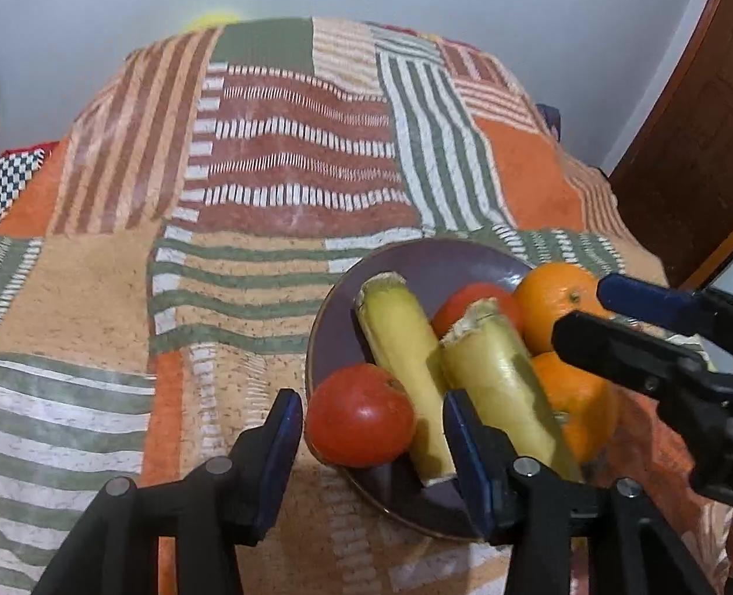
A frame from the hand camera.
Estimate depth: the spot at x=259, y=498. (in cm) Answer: 6.8 cm
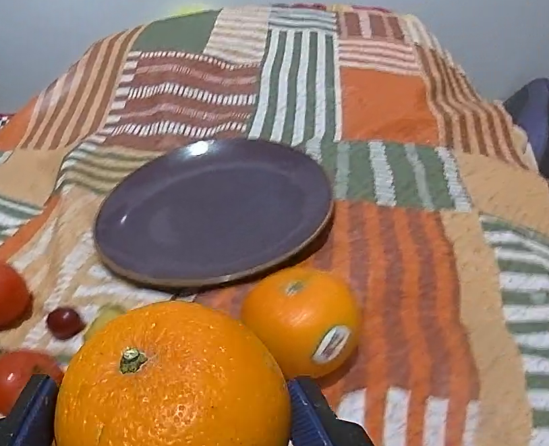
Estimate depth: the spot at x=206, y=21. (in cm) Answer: 62.4 cm
